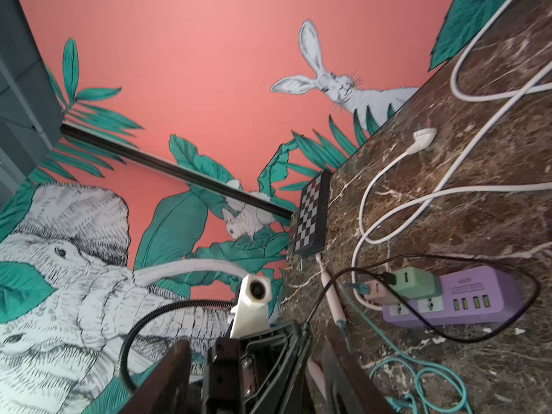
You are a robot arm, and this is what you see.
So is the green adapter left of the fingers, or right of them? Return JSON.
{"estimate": "right"}
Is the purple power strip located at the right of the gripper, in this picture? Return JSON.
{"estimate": true}
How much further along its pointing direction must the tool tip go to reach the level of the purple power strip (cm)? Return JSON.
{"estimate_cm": 14.1}
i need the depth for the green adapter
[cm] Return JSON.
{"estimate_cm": 29.4}
